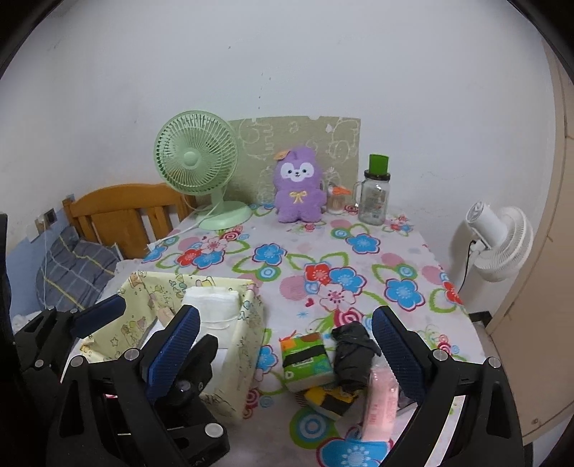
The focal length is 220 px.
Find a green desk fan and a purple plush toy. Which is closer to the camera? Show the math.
Green desk fan: at (196, 155), depth ≈ 44.2 cm
Purple plush toy: at (300, 198), depth ≈ 57.4 cm
Depths: 44.2 < 57.4
Closer: green desk fan
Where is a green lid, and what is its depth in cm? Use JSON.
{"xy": [377, 161], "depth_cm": 49.8}
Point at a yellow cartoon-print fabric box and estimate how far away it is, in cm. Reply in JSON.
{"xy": [150, 294], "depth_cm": 29.9}
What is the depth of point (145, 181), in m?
0.725
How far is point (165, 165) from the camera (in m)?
0.468
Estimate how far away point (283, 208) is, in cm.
59.2
